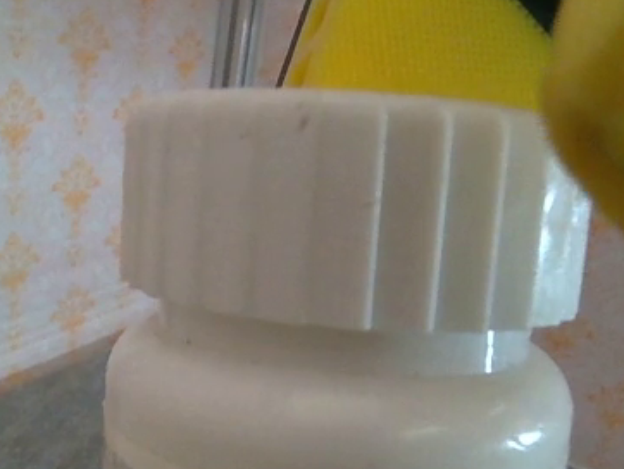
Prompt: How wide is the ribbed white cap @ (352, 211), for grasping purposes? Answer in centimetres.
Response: 1.5 centimetres

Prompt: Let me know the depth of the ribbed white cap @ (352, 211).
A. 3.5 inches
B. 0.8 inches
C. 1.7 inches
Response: C

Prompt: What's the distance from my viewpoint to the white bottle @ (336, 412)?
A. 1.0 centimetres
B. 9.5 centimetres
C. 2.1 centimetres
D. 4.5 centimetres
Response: D

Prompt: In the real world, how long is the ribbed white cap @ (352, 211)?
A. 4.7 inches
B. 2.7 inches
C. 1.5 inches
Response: C

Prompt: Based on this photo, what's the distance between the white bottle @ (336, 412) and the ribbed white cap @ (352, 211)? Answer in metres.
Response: 0.013 metres

